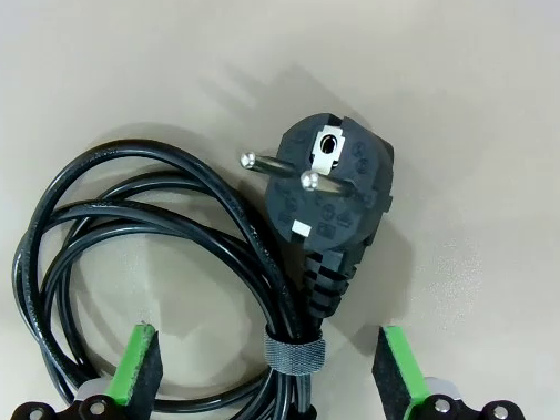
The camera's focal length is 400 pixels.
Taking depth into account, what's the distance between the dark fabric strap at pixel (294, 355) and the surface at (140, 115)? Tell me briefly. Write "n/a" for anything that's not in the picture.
Close to 0.096 m.
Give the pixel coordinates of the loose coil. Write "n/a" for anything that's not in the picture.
(277, 290)
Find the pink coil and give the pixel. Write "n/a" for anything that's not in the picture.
n/a
